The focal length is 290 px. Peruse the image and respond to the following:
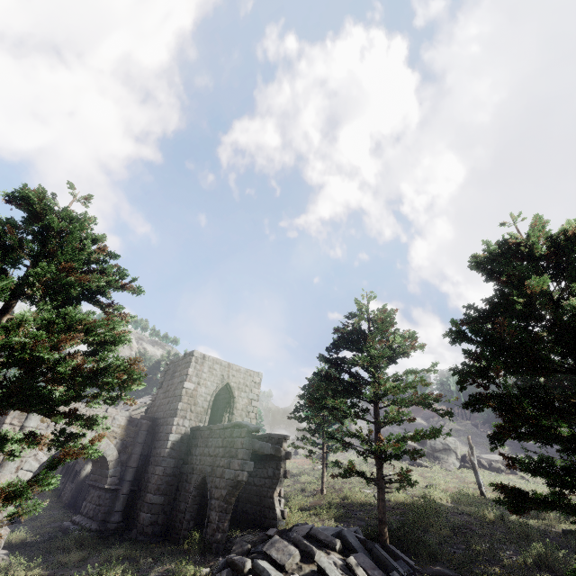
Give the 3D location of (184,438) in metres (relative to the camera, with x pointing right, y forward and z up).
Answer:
(-6.10, 16.91, -8.85)

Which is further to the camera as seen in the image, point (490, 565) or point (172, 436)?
point (172, 436)

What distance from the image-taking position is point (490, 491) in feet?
77.3

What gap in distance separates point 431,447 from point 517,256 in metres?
39.6

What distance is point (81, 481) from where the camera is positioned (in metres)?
21.1

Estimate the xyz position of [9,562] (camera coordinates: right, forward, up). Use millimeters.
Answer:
(-11402, 11789, -11218)

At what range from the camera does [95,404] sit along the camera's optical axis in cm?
688

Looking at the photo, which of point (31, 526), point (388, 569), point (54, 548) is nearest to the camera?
point (388, 569)

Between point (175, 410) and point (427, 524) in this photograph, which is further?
point (175, 410)

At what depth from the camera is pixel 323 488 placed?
20047mm

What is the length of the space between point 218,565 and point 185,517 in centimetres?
454

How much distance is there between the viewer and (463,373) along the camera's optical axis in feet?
20.5

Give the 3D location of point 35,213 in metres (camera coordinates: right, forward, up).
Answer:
(-5.79, 6.60, 1.70)

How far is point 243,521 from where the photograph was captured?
15.5 meters

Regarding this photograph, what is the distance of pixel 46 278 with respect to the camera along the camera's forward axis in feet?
19.4

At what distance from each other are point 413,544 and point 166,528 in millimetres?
11898

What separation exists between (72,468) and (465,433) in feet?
215

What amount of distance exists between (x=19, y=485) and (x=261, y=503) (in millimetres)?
13516

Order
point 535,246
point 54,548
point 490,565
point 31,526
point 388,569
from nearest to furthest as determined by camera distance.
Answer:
point 535,246 → point 388,569 → point 490,565 → point 54,548 → point 31,526

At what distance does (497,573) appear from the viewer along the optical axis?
966 cm

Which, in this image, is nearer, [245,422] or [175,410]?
[245,422]

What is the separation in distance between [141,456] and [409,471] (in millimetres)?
15220

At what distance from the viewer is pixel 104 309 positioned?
24.1 ft
